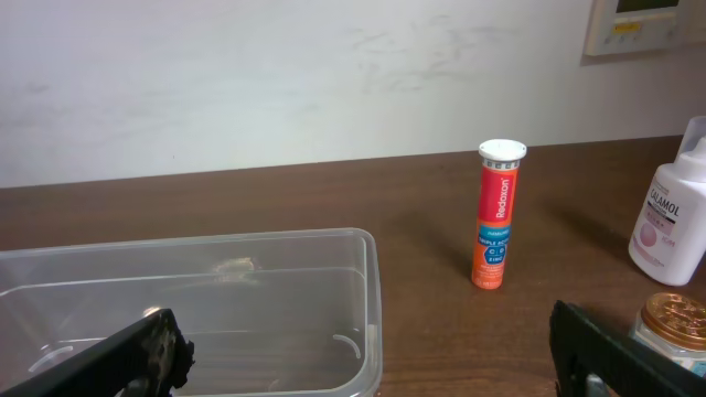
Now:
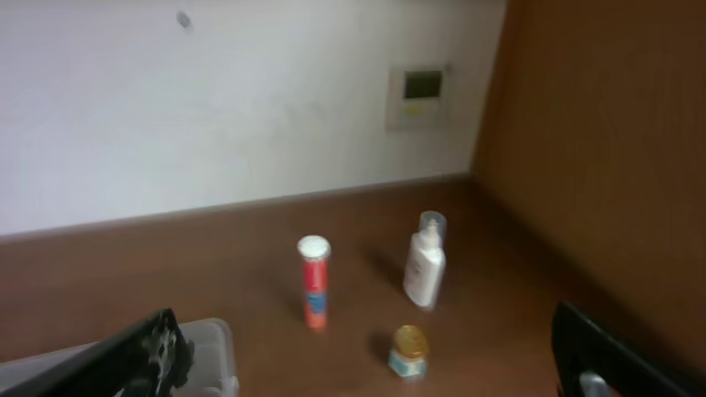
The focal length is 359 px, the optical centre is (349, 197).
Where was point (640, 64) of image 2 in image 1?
out of view
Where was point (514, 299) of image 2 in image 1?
out of view
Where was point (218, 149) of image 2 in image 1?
[369, 90]
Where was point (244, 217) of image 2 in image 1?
[393, 165]
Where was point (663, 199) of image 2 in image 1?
out of view
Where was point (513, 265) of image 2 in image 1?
out of view
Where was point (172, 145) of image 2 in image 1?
[322, 84]
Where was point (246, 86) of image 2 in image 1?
[405, 8]
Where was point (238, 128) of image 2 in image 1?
[393, 63]
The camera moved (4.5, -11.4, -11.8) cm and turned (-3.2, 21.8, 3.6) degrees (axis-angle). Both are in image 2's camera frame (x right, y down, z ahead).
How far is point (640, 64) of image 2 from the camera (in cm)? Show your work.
In image 1: out of view, so can't triangulate
Estimated depth ≈ 47.0 cm
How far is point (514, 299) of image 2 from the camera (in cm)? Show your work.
In image 1: out of view, so can't triangulate
Estimated depth ≈ 53.4 cm
